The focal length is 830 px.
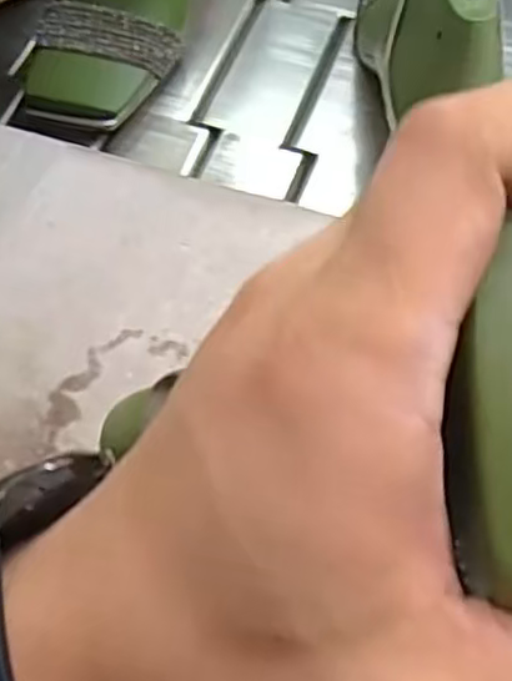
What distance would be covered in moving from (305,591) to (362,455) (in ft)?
0.074

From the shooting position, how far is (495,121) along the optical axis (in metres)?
0.129

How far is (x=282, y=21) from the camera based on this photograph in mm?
570

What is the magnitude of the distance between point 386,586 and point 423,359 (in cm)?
3.5

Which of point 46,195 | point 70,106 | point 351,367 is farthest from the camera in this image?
point 70,106

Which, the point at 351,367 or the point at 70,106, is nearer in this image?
the point at 351,367

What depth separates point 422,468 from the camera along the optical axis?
132 mm

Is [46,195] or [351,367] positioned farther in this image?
[46,195]

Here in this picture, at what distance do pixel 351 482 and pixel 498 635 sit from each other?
3.5 cm

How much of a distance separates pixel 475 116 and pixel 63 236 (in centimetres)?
32.5

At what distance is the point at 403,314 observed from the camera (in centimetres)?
12.9

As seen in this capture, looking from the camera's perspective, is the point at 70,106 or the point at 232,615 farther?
the point at 70,106

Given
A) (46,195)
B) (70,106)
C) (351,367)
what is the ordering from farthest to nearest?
(70,106), (46,195), (351,367)

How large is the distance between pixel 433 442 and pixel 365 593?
25mm

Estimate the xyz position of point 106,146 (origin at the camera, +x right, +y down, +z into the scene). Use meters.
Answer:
(-0.095, -0.124, 0.521)

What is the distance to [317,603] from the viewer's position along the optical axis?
13.1 centimetres

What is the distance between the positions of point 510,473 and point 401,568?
2.3cm

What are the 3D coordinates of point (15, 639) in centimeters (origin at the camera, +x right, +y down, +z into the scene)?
(-4.5, 5.6, 16.0)

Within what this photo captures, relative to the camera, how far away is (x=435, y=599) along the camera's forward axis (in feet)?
0.447

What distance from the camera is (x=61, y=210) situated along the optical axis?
0.430m

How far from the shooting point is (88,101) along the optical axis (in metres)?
0.504

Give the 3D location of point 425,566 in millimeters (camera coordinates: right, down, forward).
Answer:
(27, 35, 136)

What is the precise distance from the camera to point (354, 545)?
0.131 metres
